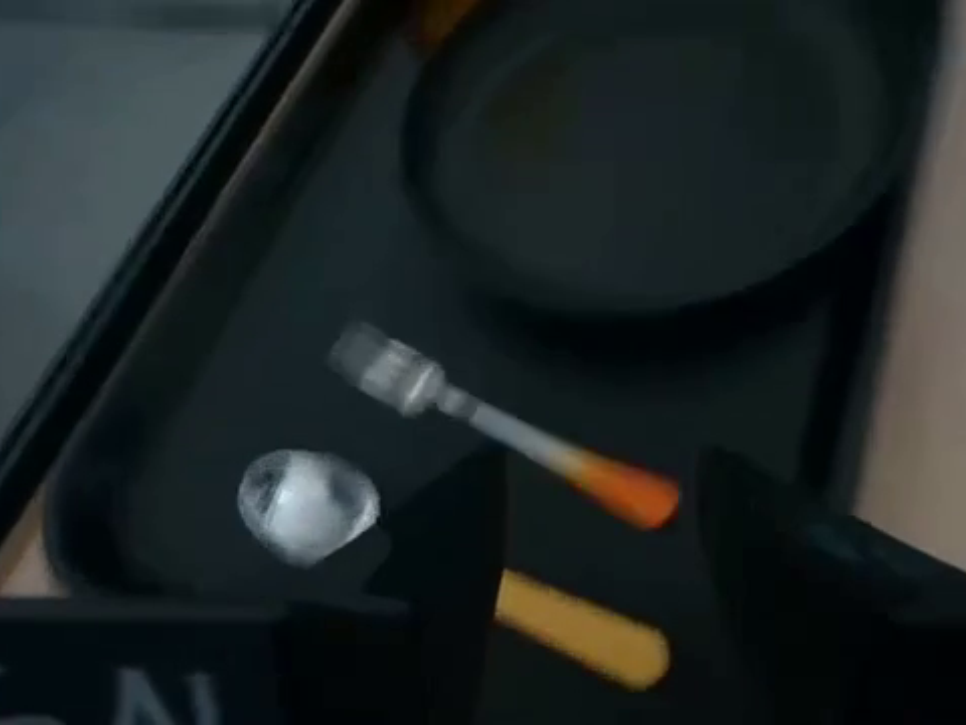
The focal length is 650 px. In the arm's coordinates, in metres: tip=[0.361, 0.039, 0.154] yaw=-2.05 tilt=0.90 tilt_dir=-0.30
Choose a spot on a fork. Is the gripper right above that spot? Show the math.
Fork: pixel (500, 427)
Spot straight below the gripper: (678, 631)
Gap right in the image ≈ -0.072 m
Gap up in the image ≈ 0.089 m
Image right, in the arm's axes = (cos(yaw), sin(yaw)) = (cos(-2.05), sin(-2.05)) = (-0.461, -0.887)
Image up, in the arm's axes = (-sin(yaw), cos(yaw)) = (0.887, -0.461)
Move = gap right × image right + gap up × image up = -0.072 × (-0.461, -0.887) + 0.089 × (0.887, -0.461) = (0.112, 0.023) m
Target = tip + move = (0.361, 0.039) + (0.112, 0.023) = (0.473, 0.062) m
Distance to move = √(0.112² + 0.023²) = 0.114 m
Lined up (within 0.02 m)? 0.114 ≥ 0.02, so no
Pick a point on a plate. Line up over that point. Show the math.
Plate: pixel (661, 139)
Spot straight below the gripper: (678, 631)
Gap right in the image ≈ 0.015 m (measured in the arm's xy plane; from this camera angle, the point appears left of the landing spot)
Gap up in the image ≈ 0.244 m
Image right, in the arm's axes = (cos(yaw), sin(yaw)) = (cos(-2.05), sin(-2.05)) = (-0.461, -0.887)
Image up, in the arm's axes = (-sin(yaw), cos(yaw)) = (0.887, -0.461)
Move = gap right × image right + gap up × image up = 0.015 × (-0.461, -0.887) + 0.244 × (0.887, -0.461) = (0.210, -0.126) m
Target = tip + move = (0.361, 0.039) + (0.210, -0.126) = (0.571, -0.087) m
Distance to move = √(0.210² + (-0.126)²) = 0.245 m
Lined up before the move (within 0.02 m)? 0.245 ≥ 0.02, so no
